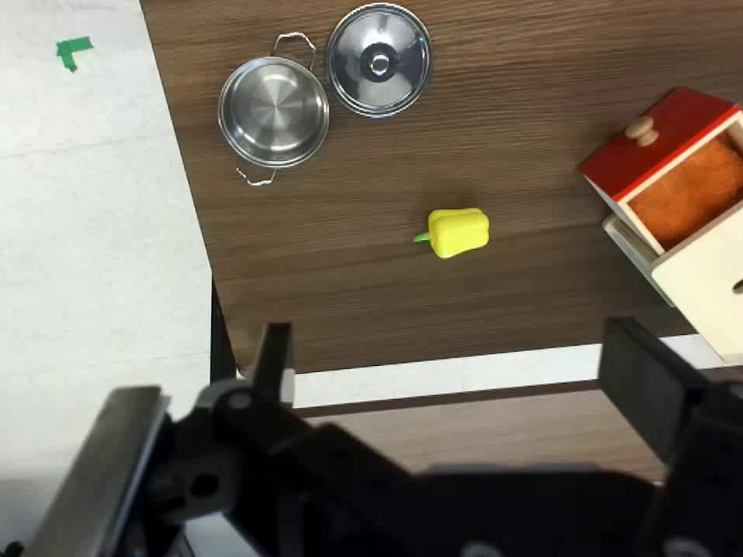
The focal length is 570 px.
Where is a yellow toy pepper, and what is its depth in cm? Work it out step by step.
Location: (458, 233)
Opposite edges: (416, 235), (489, 231)
Size in pixels = sqrt((489 - 416)^2 + (235 - 231)^2) = 73 px
True size: about 7.7 cm
Distance = focal length * true size / size in pixels = 570 * 7.7 / 73 = 60.1 cm
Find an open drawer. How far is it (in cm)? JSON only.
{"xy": [672, 133], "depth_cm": 49.0}
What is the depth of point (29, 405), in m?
1.732
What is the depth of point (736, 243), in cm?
49.8
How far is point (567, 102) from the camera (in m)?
0.537
